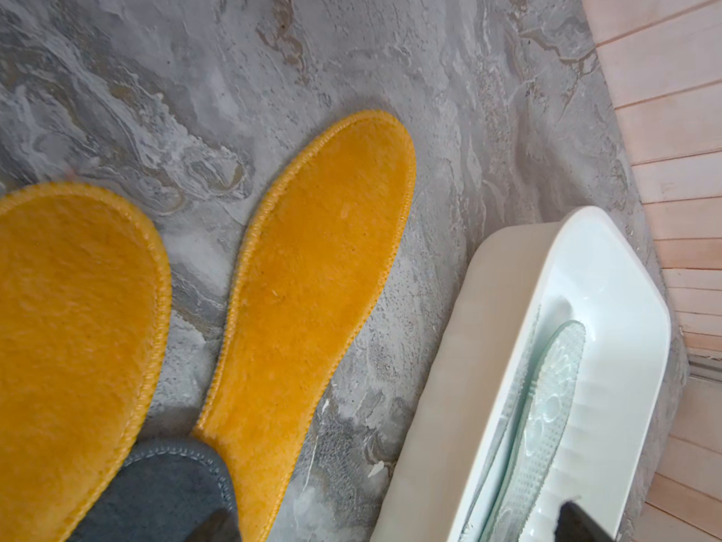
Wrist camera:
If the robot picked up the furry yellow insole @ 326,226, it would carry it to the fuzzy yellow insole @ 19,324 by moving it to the left in the frame.
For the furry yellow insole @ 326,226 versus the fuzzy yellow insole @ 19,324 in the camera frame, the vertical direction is up.
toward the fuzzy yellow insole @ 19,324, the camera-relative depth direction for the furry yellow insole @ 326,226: closer
